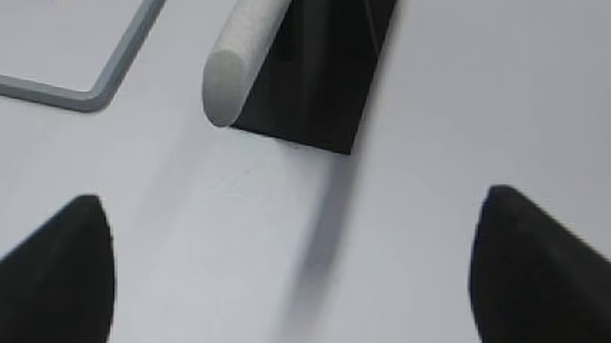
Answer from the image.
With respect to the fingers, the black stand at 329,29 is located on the right.
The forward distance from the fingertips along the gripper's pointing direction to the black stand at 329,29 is 12.1 inches.
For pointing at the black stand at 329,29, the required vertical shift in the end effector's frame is down.
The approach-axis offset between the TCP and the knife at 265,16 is 7.1 inches.
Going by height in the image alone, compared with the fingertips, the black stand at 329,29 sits higher.
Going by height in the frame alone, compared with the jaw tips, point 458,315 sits lower.
